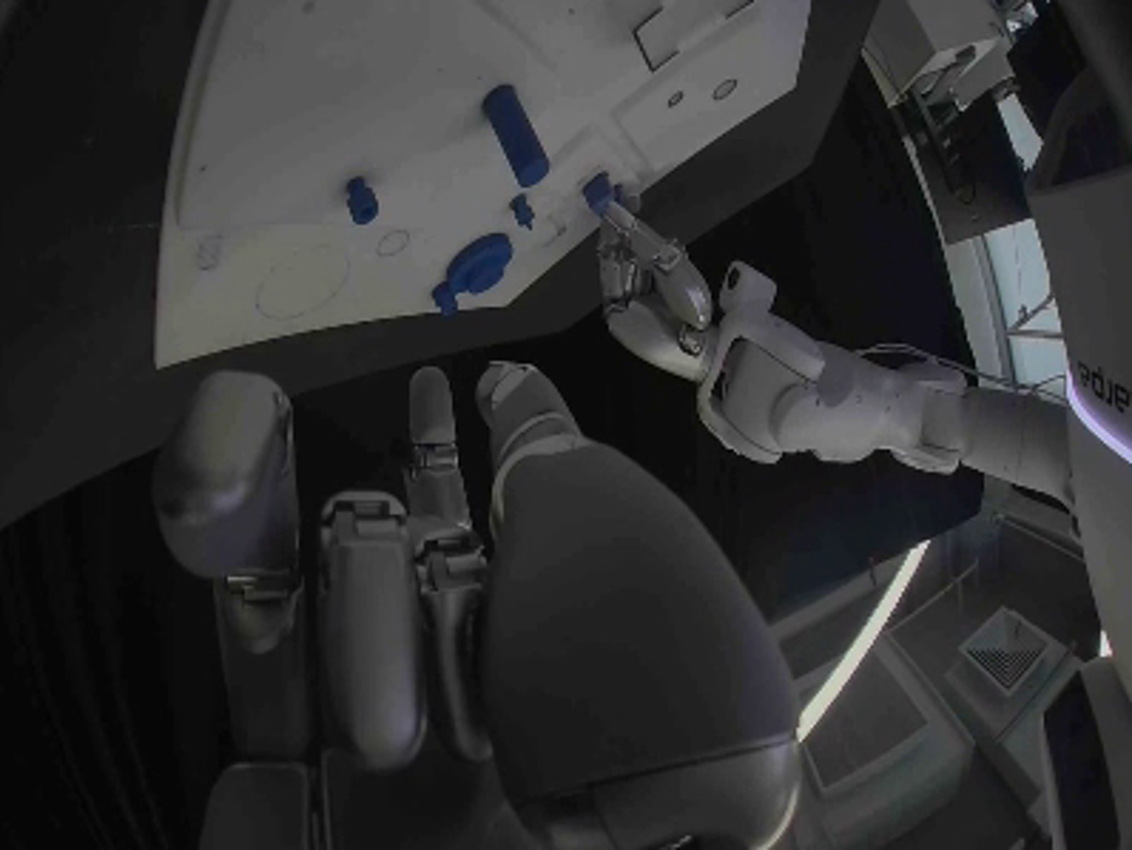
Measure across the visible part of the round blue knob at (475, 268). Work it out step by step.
Actual size ≈ 7.2 cm
Opposite edges: (434, 293), (510, 248)
Apparent size = √((510 - 434)² + (293 - 248)²) = 88 px
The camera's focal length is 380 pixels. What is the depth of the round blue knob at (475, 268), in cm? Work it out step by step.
Depth = focal length · actual size / apparent size = 380 · 7.2 / 88 = 31.1 cm
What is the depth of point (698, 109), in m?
0.224
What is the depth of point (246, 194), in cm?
11.0
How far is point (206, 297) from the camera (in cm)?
15.4
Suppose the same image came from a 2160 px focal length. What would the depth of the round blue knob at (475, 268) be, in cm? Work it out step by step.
Depth = focal length · actual size / apparent size = 2160 · 7.2 / 88 = 176.7 cm
